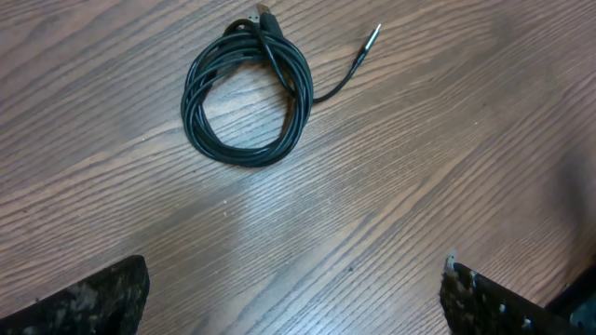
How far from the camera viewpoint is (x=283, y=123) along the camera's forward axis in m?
0.288

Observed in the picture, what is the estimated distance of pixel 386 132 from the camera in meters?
0.313

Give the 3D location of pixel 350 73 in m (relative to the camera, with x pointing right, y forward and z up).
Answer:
(0.052, 0.303, 0.095)

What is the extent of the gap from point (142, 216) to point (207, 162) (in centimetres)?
7.0

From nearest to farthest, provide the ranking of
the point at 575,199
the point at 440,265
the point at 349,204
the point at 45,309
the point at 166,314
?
the point at 45,309 → the point at 166,314 → the point at 349,204 → the point at 440,265 → the point at 575,199

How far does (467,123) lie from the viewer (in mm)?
337

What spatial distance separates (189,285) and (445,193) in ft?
0.889

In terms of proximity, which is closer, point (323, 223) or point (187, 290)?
point (187, 290)

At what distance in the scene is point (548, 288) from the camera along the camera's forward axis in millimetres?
349

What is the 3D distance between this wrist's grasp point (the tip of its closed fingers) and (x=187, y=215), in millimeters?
193

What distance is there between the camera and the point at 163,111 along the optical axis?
0.863ft

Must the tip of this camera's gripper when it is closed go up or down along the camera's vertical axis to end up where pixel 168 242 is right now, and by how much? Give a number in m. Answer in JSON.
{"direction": "down", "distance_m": 0.030}

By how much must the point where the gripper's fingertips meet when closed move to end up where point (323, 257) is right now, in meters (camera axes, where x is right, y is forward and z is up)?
(0.024, 0.193, -0.052)

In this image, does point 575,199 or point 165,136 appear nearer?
point 165,136

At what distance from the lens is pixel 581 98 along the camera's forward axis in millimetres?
380

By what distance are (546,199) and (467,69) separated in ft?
0.601

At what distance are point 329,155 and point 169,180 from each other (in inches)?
5.82

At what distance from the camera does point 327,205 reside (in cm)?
29.3

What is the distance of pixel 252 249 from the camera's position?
0.274 metres

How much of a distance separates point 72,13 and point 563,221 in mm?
557

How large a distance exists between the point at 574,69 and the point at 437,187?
25.5cm

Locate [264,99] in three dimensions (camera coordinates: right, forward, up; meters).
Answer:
(-0.033, 0.285, 0.065)

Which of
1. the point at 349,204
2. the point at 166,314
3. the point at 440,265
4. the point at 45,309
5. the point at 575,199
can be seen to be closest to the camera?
the point at 45,309

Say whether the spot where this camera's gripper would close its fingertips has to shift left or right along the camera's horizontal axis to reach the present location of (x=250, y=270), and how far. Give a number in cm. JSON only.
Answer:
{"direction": "left", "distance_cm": 4.2}

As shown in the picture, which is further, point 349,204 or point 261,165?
point 349,204

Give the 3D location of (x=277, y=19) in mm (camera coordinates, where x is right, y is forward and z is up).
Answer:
(-21, 292, 145)

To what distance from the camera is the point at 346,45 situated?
30.8 centimetres
